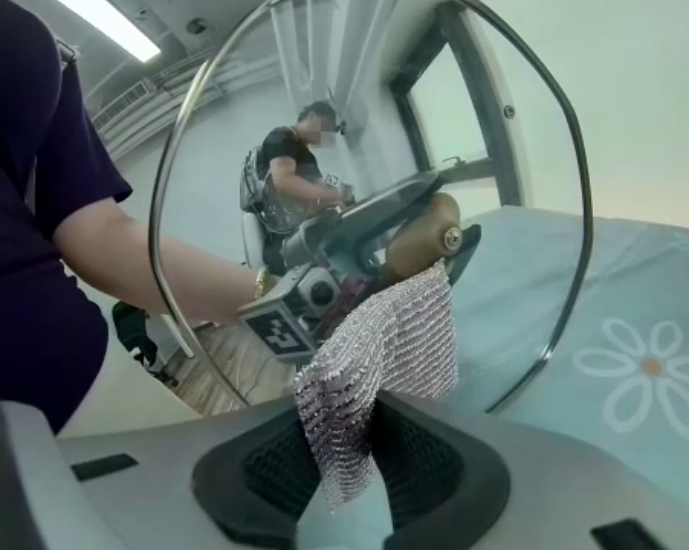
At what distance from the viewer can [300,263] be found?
188 millimetres

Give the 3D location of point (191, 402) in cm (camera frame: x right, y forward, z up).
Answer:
(-122.6, 151.8, -101.4)

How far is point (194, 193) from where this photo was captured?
2627 mm

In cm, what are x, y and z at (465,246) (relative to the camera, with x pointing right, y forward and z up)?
(8.4, 14.9, 2.0)

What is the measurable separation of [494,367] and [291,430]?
22.1 cm

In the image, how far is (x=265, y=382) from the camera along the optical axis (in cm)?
157.8

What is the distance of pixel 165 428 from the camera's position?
57mm

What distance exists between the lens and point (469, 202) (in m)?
1.49

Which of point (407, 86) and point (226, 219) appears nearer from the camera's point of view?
point (407, 86)

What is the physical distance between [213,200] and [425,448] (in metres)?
3.30

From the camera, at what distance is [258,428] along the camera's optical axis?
2.59 inches

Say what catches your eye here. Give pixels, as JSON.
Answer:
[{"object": "silver chainmail cloth", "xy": [382, 349]}]

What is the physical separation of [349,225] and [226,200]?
3.10 meters

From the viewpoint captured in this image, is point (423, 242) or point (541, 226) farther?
point (541, 226)

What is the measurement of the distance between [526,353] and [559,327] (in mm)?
60

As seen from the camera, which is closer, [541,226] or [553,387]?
[553,387]

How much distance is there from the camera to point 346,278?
19.3cm

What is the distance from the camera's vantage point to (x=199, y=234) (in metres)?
2.77
